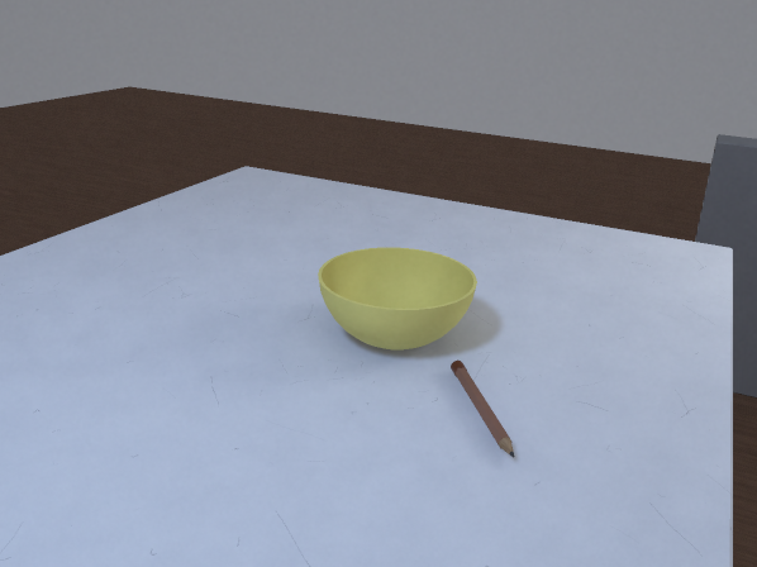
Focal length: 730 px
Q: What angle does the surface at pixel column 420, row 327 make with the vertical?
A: 20°
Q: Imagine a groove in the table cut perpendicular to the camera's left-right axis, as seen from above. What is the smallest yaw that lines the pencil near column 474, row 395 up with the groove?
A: 13°
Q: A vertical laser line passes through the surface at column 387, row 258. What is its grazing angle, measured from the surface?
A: 12°
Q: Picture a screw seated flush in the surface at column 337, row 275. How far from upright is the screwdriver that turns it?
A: 73°
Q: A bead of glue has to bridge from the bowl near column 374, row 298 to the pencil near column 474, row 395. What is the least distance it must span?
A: 2.7cm
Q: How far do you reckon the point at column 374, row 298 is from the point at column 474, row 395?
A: 17.9cm
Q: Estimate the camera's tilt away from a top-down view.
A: 66°
